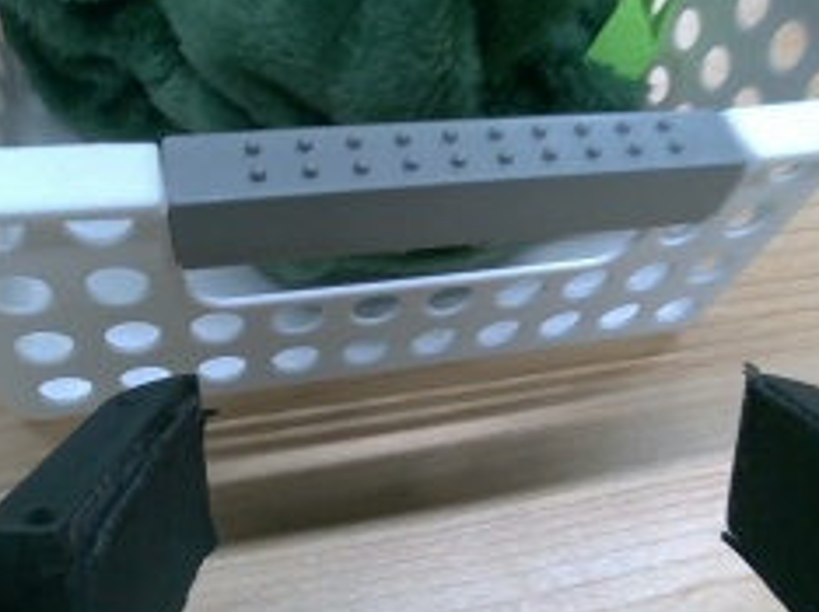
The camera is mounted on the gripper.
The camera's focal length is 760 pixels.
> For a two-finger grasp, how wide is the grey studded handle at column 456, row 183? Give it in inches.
0.6 in
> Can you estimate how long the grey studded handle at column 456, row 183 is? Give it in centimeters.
7.9 cm
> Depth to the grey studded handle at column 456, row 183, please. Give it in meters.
0.098 m
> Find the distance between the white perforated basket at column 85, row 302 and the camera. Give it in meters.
0.116 m
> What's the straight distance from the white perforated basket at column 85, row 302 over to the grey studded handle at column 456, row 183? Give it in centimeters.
6.0 cm
